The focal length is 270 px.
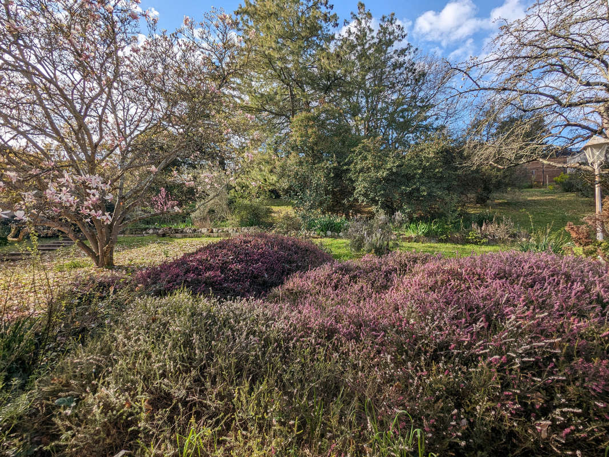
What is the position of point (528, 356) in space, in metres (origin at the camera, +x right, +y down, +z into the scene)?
(1.45, 0.83, 1.73)

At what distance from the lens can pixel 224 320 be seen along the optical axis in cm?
236

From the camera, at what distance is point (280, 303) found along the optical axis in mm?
2881

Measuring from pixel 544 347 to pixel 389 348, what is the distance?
0.93 meters

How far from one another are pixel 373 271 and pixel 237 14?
50.3 feet

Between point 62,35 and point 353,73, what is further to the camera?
point 353,73

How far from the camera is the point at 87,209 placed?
375 centimetres

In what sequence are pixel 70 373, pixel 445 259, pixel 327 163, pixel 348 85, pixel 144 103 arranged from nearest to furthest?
pixel 70 373 < pixel 445 259 < pixel 144 103 < pixel 327 163 < pixel 348 85

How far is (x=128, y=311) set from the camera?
2.51 metres

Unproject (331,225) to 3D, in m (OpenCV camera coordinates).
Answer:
(1.00, -0.10, 10.04)

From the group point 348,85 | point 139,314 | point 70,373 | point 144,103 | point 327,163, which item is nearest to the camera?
point 70,373

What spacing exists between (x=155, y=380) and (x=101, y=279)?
112 inches

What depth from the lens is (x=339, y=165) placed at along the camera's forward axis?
12.8m

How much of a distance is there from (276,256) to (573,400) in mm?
3601

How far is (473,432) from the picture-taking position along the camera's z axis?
1.45 m

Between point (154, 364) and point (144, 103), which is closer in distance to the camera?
point (154, 364)

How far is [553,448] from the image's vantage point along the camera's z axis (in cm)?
132

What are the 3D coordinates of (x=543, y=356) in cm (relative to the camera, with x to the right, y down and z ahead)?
(149, 80, 165)

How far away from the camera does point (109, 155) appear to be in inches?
208

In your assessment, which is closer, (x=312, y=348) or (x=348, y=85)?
(x=312, y=348)

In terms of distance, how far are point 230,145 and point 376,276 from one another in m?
4.43

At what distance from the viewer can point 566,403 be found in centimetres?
149

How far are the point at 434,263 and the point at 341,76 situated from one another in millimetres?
14004
